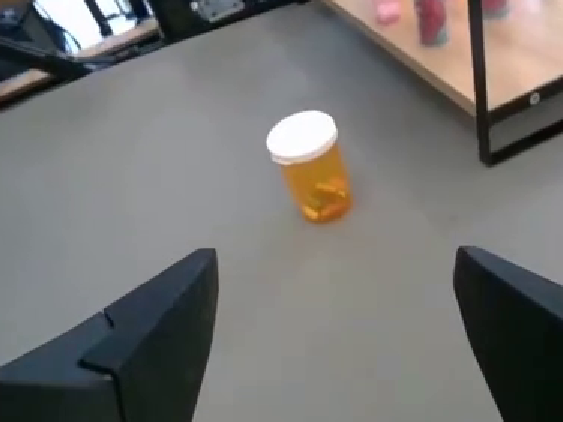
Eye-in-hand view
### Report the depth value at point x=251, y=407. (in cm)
26.4 centimetres.

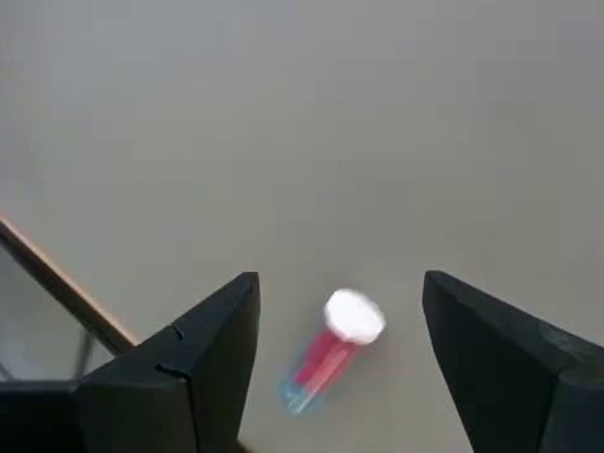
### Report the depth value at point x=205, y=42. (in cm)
21.8 centimetres.

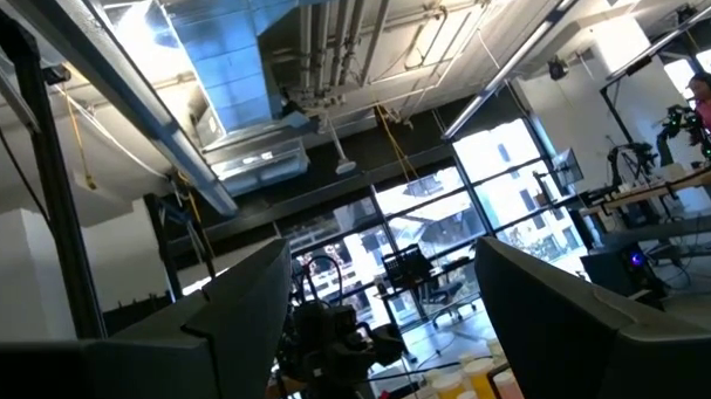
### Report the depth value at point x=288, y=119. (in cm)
397.0 centimetres.

